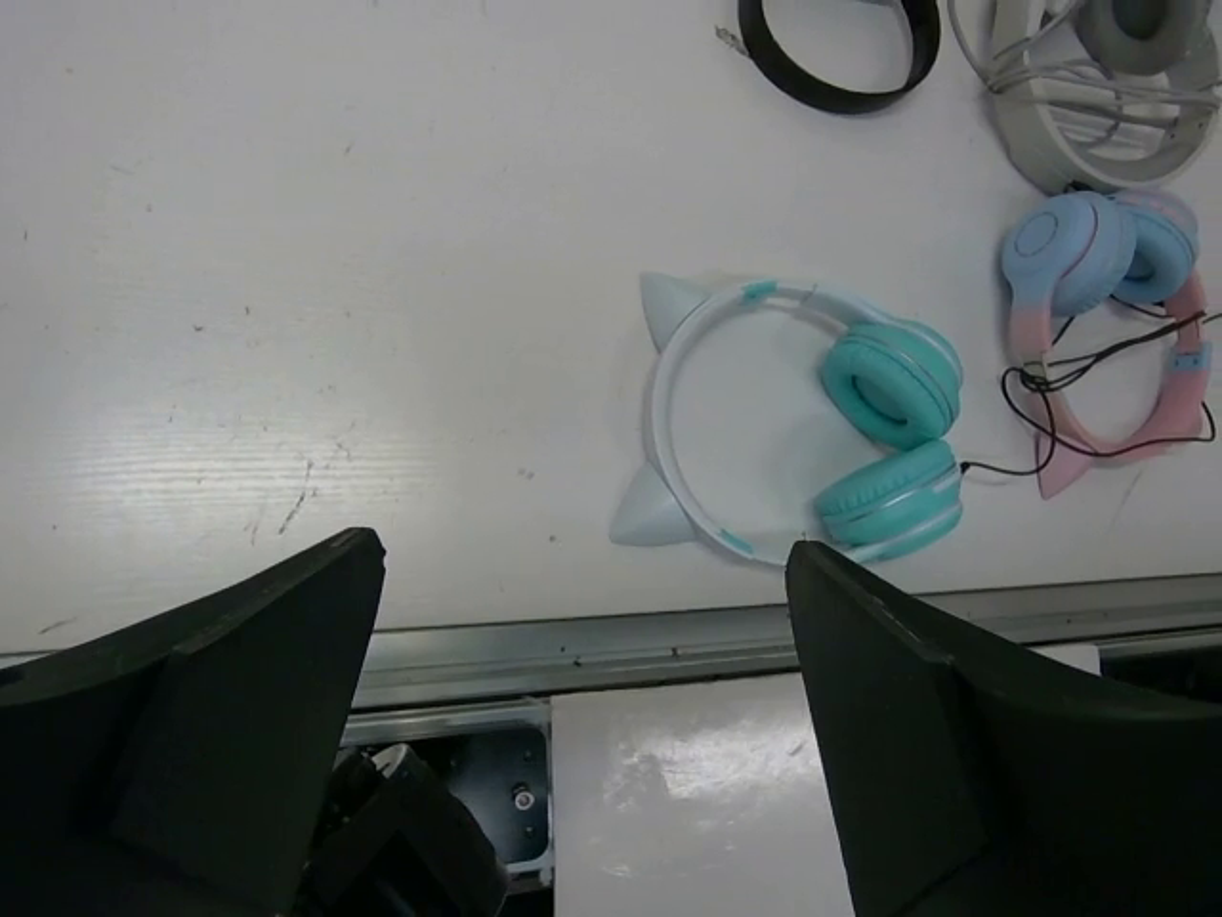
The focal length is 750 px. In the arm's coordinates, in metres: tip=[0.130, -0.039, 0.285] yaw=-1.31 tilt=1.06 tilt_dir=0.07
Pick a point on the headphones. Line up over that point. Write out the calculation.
Headphones: at (892, 383)
Going straight down, the gripper lands at: (440, 566)
Gap right in the picture ≈ 0.248 m
Gap up in the picture ≈ 0.109 m
Picture right, in the arm's axes = (cos(yaw), sin(yaw)) = (cos(-1.31), sin(-1.31)) = (0.258, -0.966)
Picture up, in the arm's axes = (-sin(yaw), cos(yaw)) = (0.966, 0.258)
Move = gap right × picture right + gap up × picture up = 0.248 × (0.258, -0.966) + 0.109 × (0.966, 0.258) = (0.169, -0.211) m
Target = tip + move = (0.130, -0.039) + (0.169, -0.211) = (0.299, -0.250) m
Distance to move = √(0.169² + (-0.211)²) = 0.270 m
Lined up already (within 0.02 m)? 0.270 ≥ 0.02, so no
